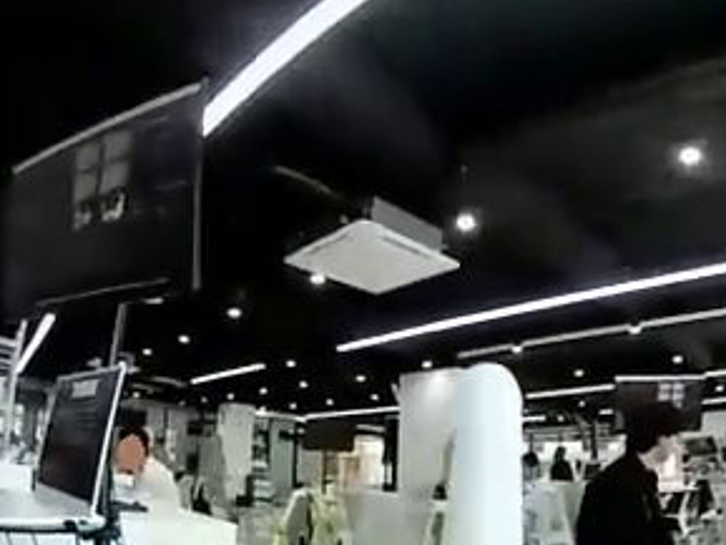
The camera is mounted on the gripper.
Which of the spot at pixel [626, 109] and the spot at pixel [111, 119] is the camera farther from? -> the spot at pixel [626, 109]
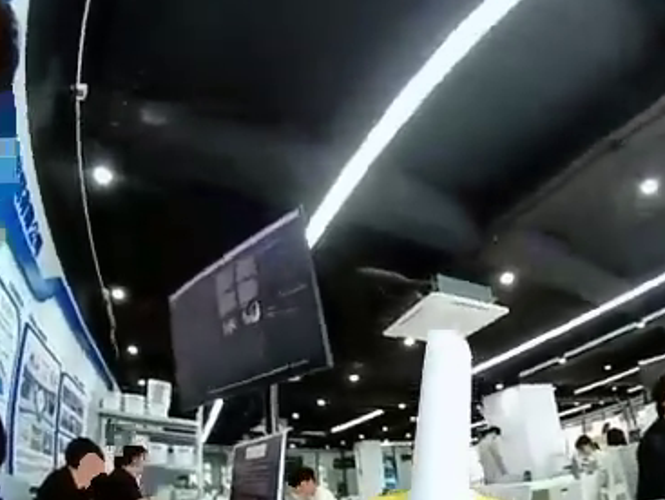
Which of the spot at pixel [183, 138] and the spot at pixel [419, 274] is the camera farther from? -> the spot at pixel [419, 274]
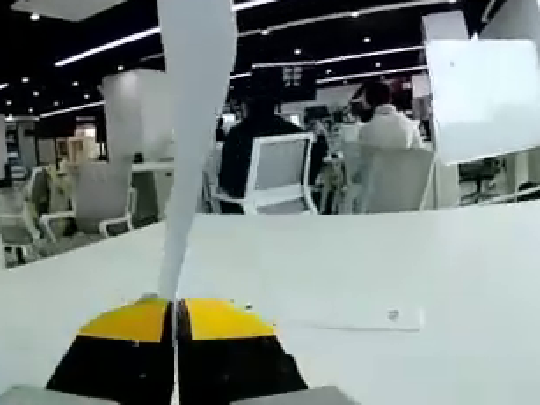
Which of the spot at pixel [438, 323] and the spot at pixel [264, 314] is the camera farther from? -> the spot at pixel [264, 314]
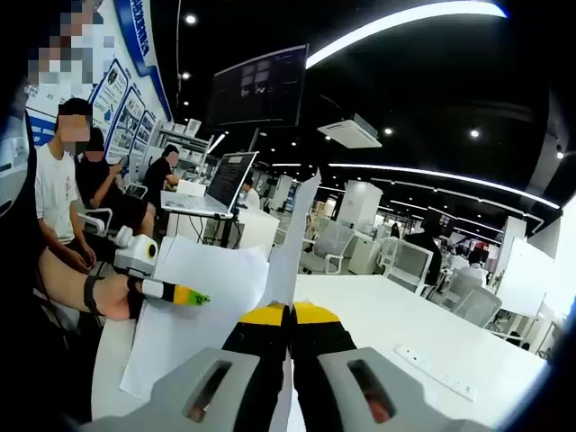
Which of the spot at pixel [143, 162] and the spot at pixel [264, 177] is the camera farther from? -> the spot at pixel [264, 177]
